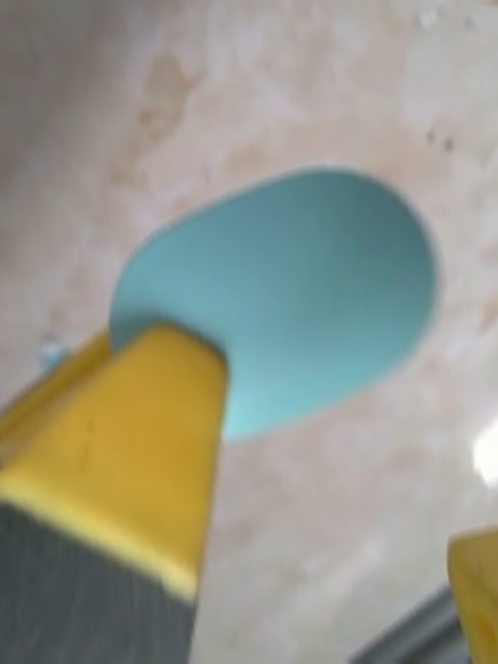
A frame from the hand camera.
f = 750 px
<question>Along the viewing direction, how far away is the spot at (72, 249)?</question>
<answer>0.41 metres</answer>
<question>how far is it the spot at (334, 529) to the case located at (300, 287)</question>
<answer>0.33 metres</answer>
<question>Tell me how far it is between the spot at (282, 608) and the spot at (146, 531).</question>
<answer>0.38 metres</answer>
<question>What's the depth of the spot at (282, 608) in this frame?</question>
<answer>0.46 metres</answer>
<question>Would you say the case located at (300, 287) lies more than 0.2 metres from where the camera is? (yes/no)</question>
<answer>No</answer>
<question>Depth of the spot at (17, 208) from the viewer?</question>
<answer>0.41 metres</answer>
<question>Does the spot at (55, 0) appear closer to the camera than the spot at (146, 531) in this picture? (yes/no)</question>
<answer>No</answer>
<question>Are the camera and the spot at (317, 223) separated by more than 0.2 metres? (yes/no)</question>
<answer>No</answer>
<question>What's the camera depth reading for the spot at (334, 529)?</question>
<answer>0.43 metres</answer>
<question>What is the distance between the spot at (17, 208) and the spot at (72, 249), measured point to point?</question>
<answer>0.04 metres</answer>
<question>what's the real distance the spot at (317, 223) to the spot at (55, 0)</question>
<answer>0.30 metres</answer>
